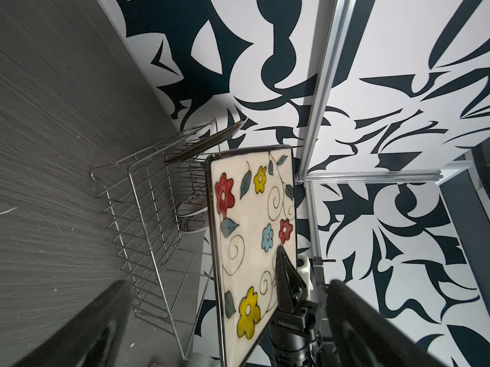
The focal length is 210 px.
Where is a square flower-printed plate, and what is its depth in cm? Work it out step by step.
Position in the image: (249, 176)
Edges: (248, 148), (260, 336)
Size in pixels = √((260 − 248)² + (336 − 148)²) = 188 px
Physical size ≈ 21.1 cm
Distance = focal length × physical size / size in pixels = 210 × 21.1 / 188 = 23.6 cm
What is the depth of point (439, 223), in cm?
76.1
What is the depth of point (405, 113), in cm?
56.7
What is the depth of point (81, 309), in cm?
29.7
